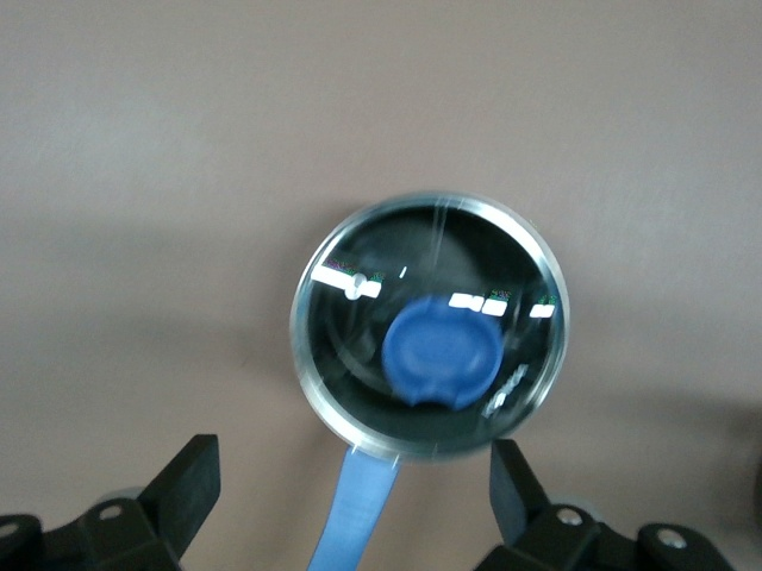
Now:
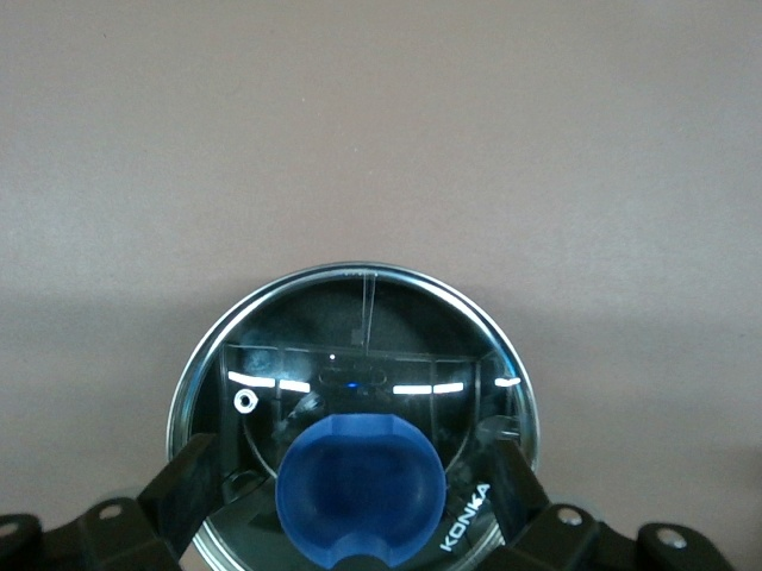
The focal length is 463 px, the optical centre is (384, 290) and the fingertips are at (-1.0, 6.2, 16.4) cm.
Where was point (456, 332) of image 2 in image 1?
[507, 262]
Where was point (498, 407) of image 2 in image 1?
[531, 328]
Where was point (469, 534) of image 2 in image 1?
[508, 402]
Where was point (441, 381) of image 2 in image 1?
[491, 298]
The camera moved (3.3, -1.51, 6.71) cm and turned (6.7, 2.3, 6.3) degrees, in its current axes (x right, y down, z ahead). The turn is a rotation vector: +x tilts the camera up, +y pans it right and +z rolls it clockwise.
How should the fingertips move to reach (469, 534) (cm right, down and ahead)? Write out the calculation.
In image 1: (508, 402)
Lens distortion: small
With the camera's turn undone = (508, 402) rotated by (-6.7, -2.3, -6.3) degrees = (507, 446)
Parallax in y = 446 - 534 = -88 px
Pixels from centre = 446 - 290 = 156 px
Depth = (focal length * move down - pixels from centre * move ahead) / parallax = (463 * (-1.51) - 156 * 6.71) / (-88) = (-699.13 - 1046.76) / (-88) = -1745.89 / (-88) = 19.8 cm
Right of the camera = (x - centre x) * depth / focal length = (469 - 384) * 19.8 / 463 = 3.6 cm
Down from the camera = (y - centre y) * depth / focal length = (534 - 290) * 19.8 / 463 = 10.4 cm
From the fingertips = (right, down, depth) - fingertips = (3.6, 10.4, 19.8) - (-1.0, 6.2, 16.4) = (4.6, 4.2, 3.4) cm
Between the fingers? no
